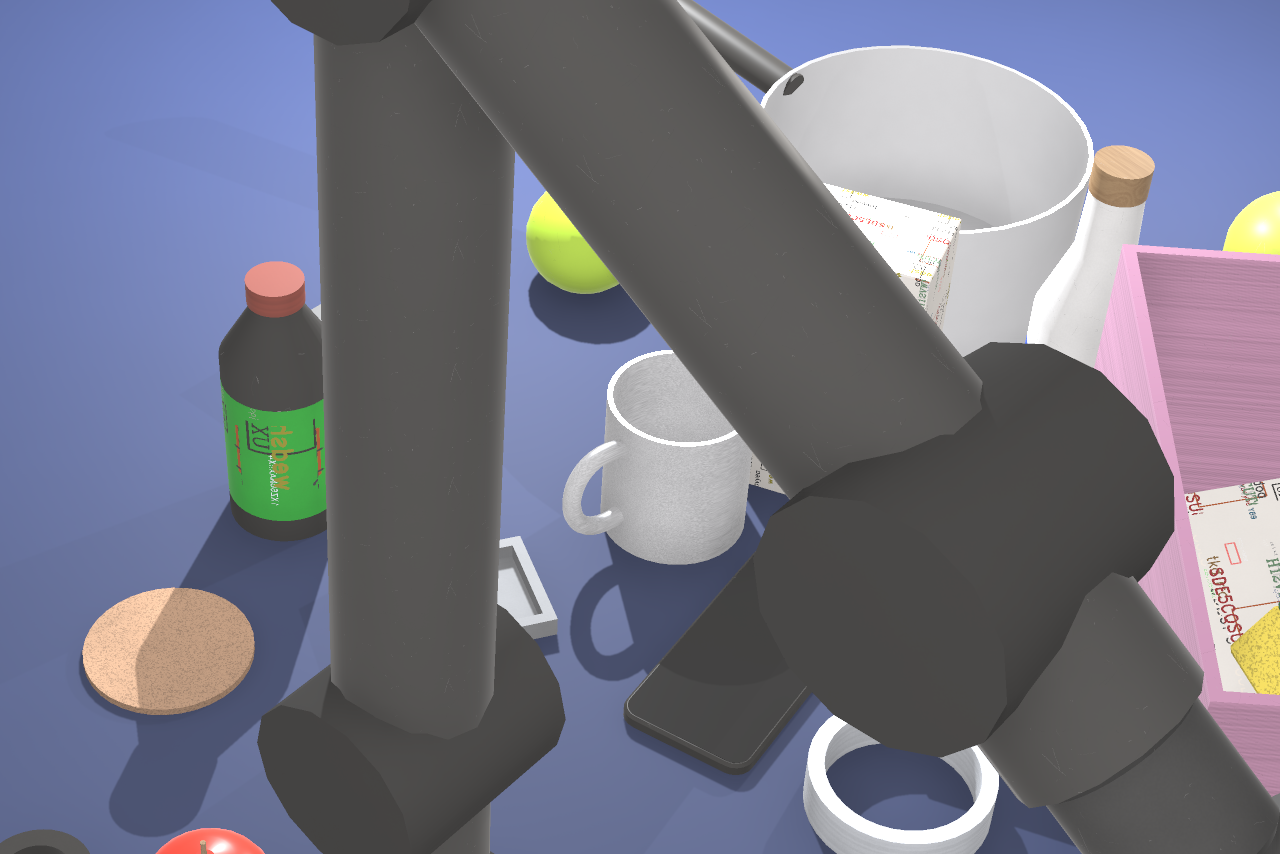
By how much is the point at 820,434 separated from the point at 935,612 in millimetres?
60

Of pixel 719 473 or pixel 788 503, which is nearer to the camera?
pixel 788 503

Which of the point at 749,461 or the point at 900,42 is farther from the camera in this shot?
the point at 900,42

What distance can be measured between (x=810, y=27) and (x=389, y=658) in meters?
0.93

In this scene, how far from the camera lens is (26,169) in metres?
1.51

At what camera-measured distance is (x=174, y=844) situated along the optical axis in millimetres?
1034

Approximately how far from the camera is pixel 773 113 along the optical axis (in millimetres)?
1428

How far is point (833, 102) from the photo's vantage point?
147.2 centimetres

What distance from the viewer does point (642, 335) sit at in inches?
55.64

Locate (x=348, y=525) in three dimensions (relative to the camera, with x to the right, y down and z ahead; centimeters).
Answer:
(-10.4, 3.5, 84.1)

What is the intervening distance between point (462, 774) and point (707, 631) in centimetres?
32.0

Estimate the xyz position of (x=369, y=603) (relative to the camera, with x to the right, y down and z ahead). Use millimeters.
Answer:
(-99, 65, 859)

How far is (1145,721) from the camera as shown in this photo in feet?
2.12

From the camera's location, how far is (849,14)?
1.71 meters

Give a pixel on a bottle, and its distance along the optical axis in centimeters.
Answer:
[275,408], 120.0 centimeters

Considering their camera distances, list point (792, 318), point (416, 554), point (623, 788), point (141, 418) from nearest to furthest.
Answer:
1. point (792, 318)
2. point (416, 554)
3. point (623, 788)
4. point (141, 418)

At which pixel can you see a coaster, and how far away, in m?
(168, 651), 1.189 m

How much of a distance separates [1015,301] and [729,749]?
359mm

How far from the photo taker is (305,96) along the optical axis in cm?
159.3
